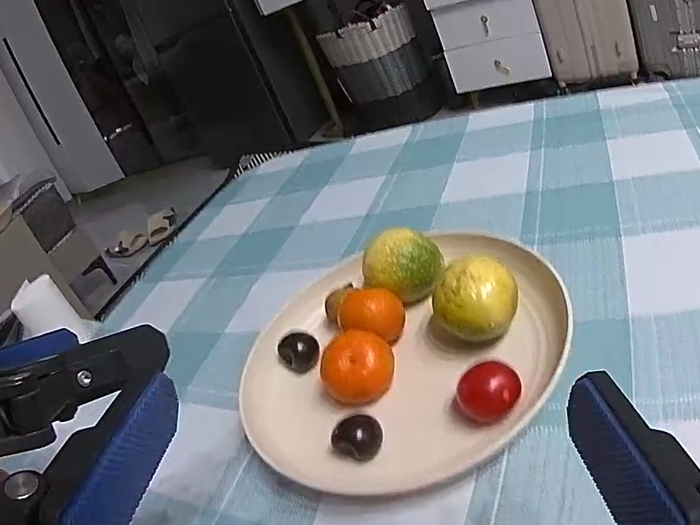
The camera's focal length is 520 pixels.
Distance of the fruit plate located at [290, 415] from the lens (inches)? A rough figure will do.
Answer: 12 in.
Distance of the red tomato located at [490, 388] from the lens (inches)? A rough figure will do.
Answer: 9 in.
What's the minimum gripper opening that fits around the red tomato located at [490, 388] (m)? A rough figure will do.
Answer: 0.03 m.
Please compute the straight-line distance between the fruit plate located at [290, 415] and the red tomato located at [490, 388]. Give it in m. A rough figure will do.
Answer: 0.13 m.
